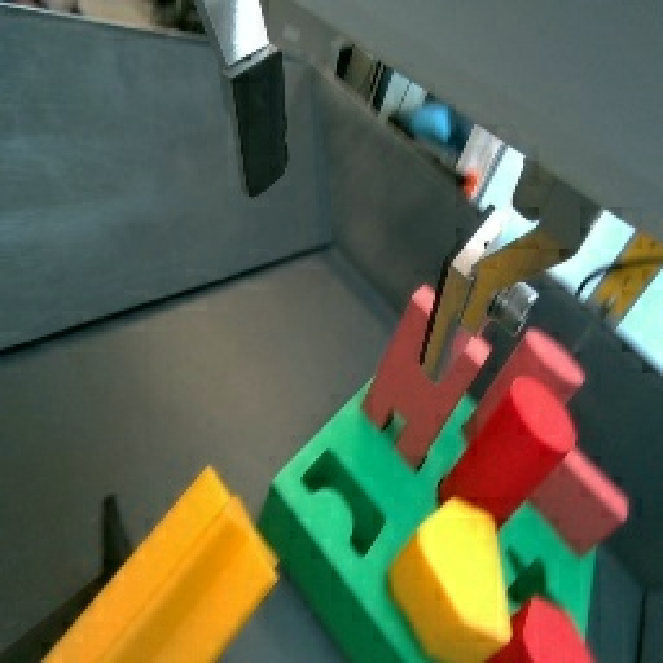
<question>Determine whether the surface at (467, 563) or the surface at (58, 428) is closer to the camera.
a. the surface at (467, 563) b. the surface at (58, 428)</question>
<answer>a.</answer>
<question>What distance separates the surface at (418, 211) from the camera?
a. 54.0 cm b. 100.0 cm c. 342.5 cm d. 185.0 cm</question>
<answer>a.</answer>
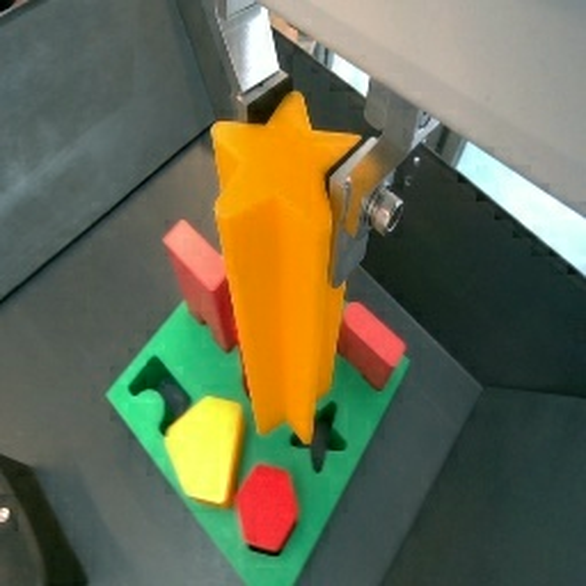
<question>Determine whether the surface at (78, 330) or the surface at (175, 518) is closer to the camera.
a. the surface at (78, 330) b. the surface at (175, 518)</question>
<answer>b.</answer>
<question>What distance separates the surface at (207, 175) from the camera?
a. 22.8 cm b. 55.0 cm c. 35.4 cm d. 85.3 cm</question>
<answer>b.</answer>
